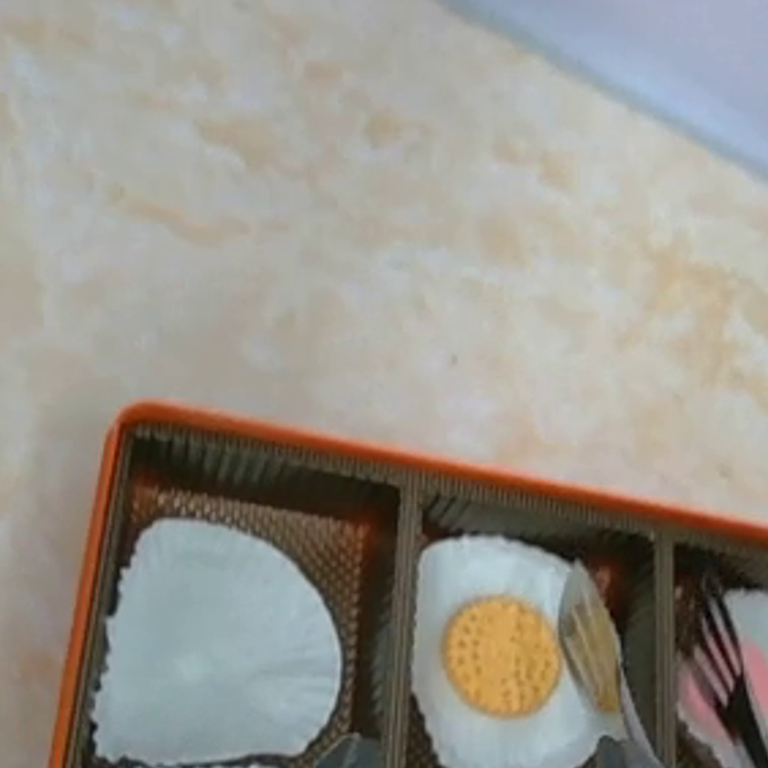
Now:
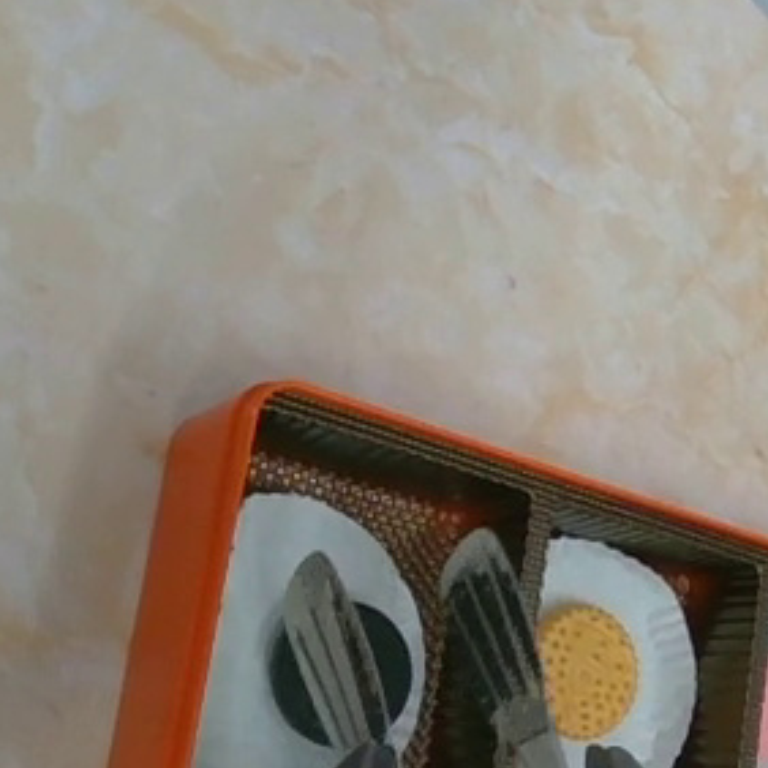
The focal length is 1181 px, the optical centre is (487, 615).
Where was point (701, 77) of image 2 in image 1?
[611, 182]
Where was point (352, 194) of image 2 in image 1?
[302, 312]
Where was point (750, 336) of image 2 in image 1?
[697, 377]
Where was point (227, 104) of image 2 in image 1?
[191, 262]
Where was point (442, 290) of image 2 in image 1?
[390, 372]
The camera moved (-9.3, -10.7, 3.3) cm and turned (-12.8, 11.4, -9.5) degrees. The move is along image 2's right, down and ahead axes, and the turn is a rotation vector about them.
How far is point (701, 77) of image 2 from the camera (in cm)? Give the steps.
In image 1: (611, 182)
Lens distortion: small
Corrected for the turn = (611, 182) rotated by (12.8, -11.4, 9.5) degrees = (477, -134)
Parallax in x = 477 - 701 = -224 px
Pixels from centre = 477 - 487 = -10 px
Depth = (focal length * move right - pixels from centre * move ahead) / parallax = (1181 * (-9.3) - (-10) * 3.3) / (-224) = (-10983.3 - (-33)) / (-224) = -10950.3 / (-224) = 48.9 cm
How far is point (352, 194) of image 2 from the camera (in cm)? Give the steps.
In image 1: (302, 312)
Lens distortion: small
Corrected for the turn = (302, 312) rotated by (12.8, -11.4, 9.5) degrees = (106, -69)
Parallax in y = -69 - 194 = -263 px
Pixels from centre = -69 - 615 = -684 px
Depth = (focal length * move down - pixels from centre * move ahead) / parallax = (1181 * (-10.7) - (-684) * 3.3) / (-263) = (-12636.7 - (-2257.2)) / (-263) = -10379.5 / (-263) = 39.5 cm
